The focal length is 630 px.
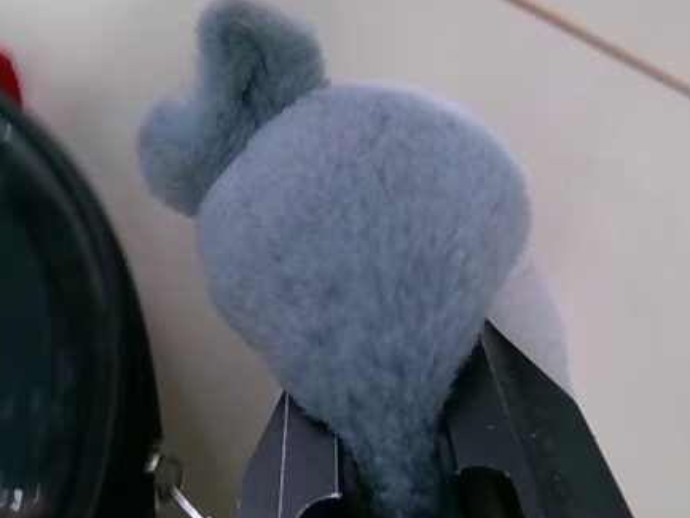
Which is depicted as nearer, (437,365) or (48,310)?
(437,365)

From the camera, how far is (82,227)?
0.374ft

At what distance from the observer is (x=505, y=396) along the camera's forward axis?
66 mm

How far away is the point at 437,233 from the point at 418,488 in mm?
28

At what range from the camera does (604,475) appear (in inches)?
2.41

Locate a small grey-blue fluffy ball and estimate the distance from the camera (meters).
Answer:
(356,239), 0.072 meters

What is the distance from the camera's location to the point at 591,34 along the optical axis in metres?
0.193

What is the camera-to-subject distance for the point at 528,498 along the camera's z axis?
5.8 centimetres

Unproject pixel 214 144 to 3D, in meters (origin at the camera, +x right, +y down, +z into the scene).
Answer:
(-0.018, -0.016, 0.089)

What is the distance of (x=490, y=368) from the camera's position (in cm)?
7.0

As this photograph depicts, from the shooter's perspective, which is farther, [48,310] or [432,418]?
[48,310]

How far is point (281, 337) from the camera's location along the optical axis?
7.1cm

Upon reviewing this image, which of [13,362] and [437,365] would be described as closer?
[437,365]

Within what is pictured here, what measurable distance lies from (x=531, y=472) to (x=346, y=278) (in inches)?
1.10

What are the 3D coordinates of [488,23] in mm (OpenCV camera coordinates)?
(40, -66, 182)

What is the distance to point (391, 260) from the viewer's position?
0.071 m

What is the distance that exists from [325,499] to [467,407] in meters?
0.018

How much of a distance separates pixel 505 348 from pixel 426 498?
0.067 ft
